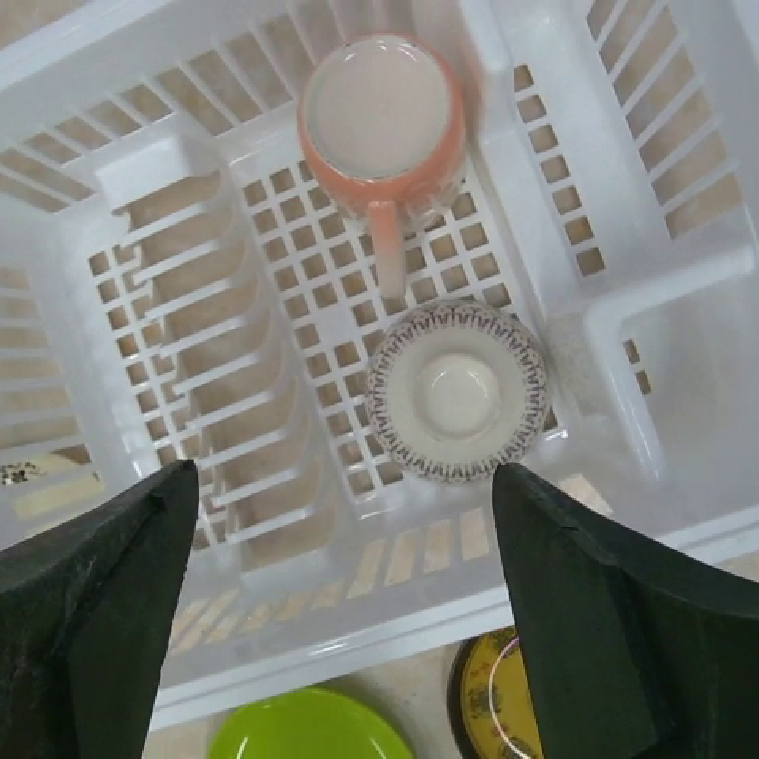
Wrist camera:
How much reach is still needed along the approach axis to get level with the cup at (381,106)?
A: 21.3 centimetres B: 33.3 centimetres
A
Horizontal alignment with the lime-green plate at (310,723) requires moving which way, left or right?
A: left B: right
A
Say whether the cup is left of the gripper.
A: Yes B: No
B
Forward distance along the gripper's axis, fingertips to the lime-green plate?
A: 2.1 centimetres B: 1.0 centimetres
B
